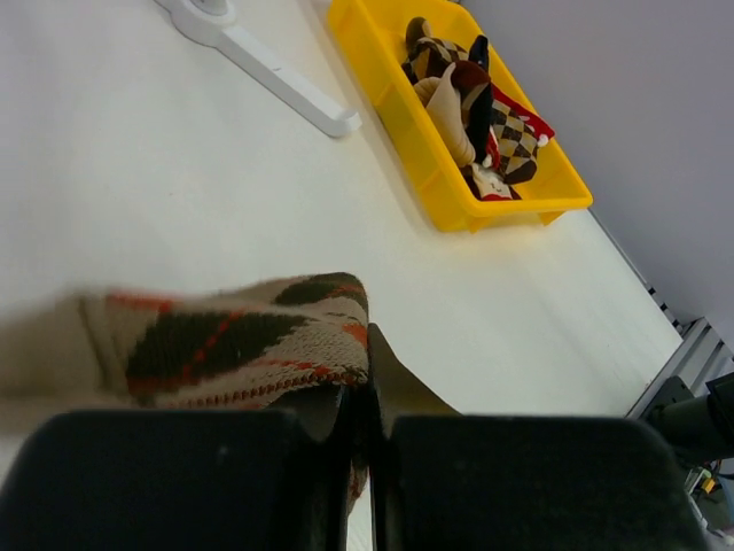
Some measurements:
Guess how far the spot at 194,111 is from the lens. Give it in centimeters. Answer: 39.0 cm from the camera.
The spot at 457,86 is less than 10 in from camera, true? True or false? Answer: False
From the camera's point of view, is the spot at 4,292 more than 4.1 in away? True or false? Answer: True
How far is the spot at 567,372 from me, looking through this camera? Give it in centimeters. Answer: Depth: 47.0 cm.
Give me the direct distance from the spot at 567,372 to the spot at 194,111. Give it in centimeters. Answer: I get 44.2 cm.
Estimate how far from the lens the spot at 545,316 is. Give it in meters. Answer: About 0.499 m.
